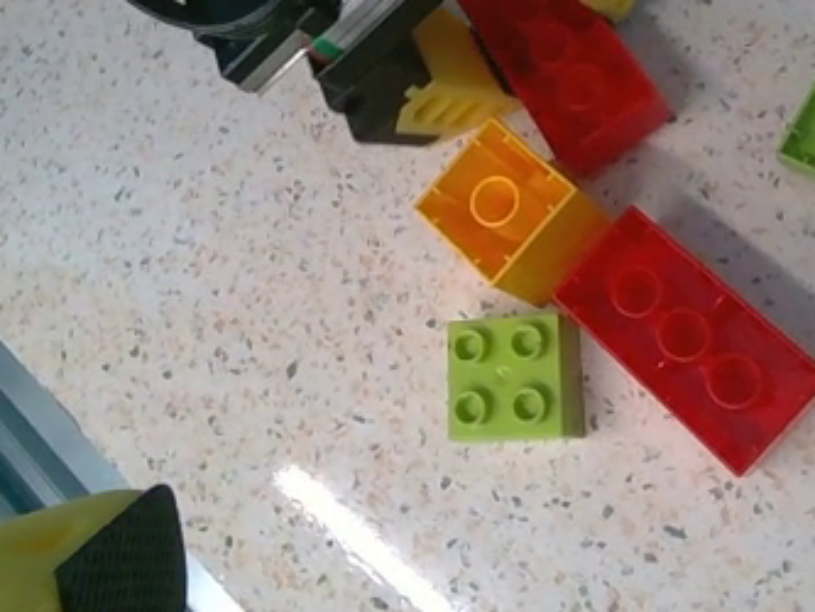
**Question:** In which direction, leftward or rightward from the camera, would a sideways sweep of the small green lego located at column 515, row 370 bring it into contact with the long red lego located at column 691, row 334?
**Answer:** Rightward

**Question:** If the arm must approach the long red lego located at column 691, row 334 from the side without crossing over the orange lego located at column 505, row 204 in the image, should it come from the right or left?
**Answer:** Right

